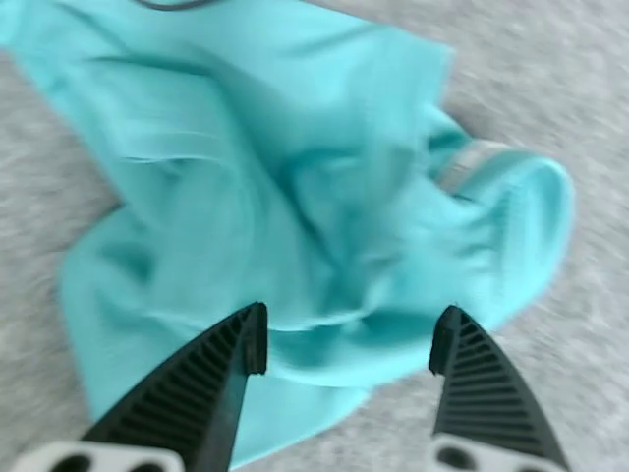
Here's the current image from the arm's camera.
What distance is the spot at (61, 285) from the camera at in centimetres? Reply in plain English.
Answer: Roughly 17.6cm.
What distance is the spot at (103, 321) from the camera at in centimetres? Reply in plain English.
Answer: Roughly 17.5cm.
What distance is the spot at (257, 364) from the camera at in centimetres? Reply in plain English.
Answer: Roughly 11.5cm.
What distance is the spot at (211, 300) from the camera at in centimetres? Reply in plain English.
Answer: Roughly 14.2cm.
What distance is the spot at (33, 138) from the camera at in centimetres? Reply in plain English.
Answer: Roughly 18.6cm.
